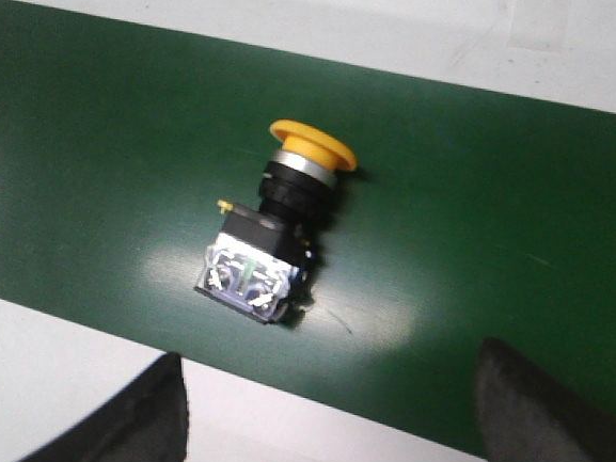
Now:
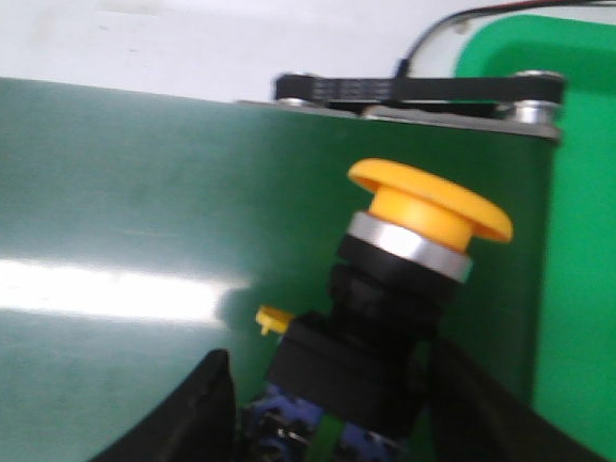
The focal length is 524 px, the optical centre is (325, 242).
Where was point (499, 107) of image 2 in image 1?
out of view
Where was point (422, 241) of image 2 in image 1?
moved
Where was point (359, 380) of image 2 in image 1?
moved
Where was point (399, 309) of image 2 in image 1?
moved
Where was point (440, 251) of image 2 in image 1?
moved
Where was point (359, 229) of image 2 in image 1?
moved
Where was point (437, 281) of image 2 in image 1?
moved
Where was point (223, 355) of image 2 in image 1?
on the gripper
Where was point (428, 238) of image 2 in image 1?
moved
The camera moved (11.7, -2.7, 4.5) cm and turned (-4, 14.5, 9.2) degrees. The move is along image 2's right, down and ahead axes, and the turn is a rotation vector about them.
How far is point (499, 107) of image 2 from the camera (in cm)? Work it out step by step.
Same point in image 1: out of view, so can't triangulate
Depth ≈ 21.4 cm
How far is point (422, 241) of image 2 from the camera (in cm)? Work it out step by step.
Same point in image 1: it moved, so can't triangulate
Depth ≈ 10.4 cm
